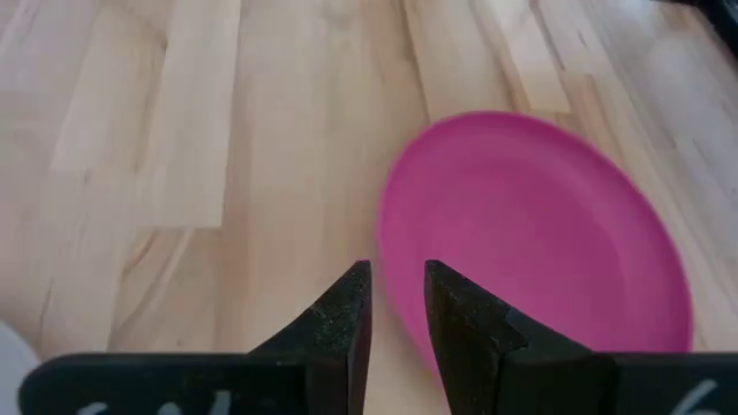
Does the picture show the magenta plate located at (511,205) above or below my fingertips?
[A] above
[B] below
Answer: [A]
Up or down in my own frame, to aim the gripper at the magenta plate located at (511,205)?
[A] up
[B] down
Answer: [B]
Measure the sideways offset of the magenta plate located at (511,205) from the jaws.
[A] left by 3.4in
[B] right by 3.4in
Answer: [B]
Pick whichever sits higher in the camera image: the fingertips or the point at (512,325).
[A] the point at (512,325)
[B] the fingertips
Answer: [B]
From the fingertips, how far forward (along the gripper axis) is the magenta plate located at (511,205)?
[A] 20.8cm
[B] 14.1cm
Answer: [B]
